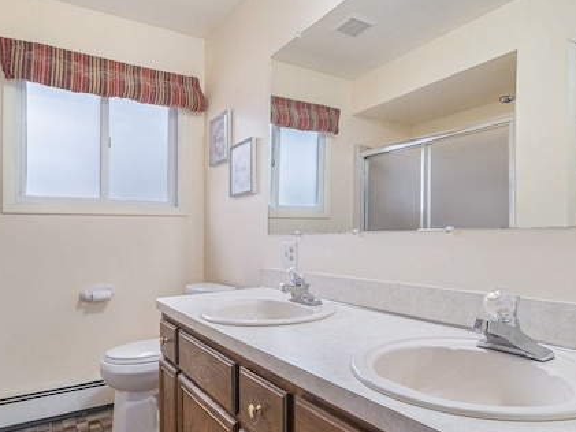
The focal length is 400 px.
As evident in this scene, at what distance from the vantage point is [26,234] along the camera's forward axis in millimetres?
2226

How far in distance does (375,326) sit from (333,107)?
35.2 inches

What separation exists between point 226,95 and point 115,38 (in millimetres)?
754

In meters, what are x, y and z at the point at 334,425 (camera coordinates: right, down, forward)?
(0.09, 0.39, 0.71)

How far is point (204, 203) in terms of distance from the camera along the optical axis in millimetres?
2768

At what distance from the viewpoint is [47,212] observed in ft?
7.48

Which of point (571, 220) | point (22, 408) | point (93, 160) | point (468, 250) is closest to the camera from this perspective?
point (571, 220)

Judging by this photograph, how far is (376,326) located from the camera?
1.13 metres

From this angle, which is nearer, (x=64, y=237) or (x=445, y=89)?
(x=445, y=89)

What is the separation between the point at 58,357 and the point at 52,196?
0.94 meters

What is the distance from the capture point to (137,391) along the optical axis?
195cm

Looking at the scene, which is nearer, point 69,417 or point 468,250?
point 468,250

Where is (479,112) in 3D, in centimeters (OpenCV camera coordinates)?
(52, -28, 110)

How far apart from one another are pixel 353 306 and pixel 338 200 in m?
0.43

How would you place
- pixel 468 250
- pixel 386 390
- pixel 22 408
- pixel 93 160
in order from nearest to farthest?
pixel 386 390
pixel 468 250
pixel 22 408
pixel 93 160

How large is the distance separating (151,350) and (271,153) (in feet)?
3.92

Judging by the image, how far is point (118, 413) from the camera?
1.96m

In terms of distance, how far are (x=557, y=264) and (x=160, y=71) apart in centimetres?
246

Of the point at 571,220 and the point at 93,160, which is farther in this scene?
the point at 93,160

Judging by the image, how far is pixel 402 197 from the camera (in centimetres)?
134

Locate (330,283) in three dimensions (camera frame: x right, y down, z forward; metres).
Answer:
(0.17, 0.28, 1.59)

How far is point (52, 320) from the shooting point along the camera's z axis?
2.27 m

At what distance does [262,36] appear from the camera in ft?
7.12
